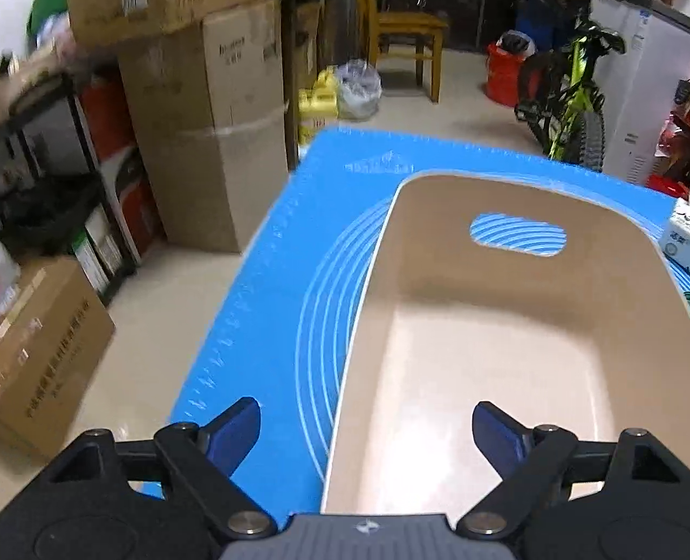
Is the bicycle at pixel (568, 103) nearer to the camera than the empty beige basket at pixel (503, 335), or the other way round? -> the empty beige basket
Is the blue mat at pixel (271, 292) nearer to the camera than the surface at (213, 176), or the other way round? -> the blue mat at pixel (271, 292)
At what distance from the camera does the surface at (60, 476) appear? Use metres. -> 0.068 metres
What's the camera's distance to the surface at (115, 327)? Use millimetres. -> 893 millimetres
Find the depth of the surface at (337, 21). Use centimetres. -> 173.5 centimetres
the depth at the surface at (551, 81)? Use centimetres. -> 124.2 centimetres
